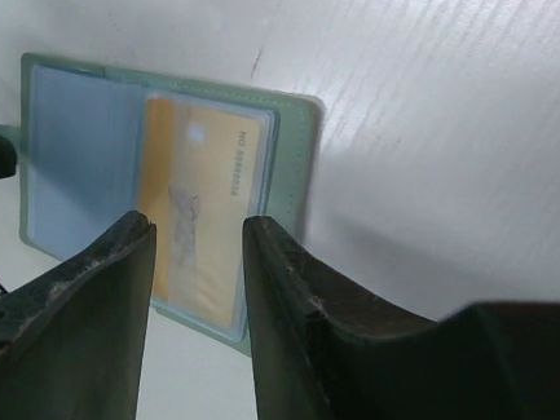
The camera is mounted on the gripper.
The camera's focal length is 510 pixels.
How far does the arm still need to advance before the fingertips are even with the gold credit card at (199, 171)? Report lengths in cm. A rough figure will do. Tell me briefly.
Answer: Looks like 5 centimeters.
